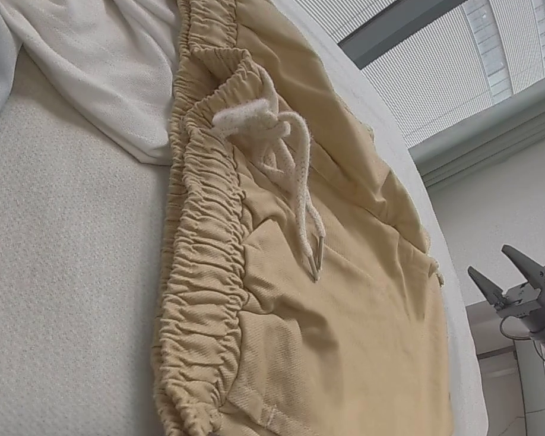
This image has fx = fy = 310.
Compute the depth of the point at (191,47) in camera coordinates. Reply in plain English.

0.144 metres from the camera.

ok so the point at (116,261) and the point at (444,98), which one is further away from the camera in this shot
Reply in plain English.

The point at (444,98) is deeper.

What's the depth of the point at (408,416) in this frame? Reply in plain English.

It's about 0.223 metres away.

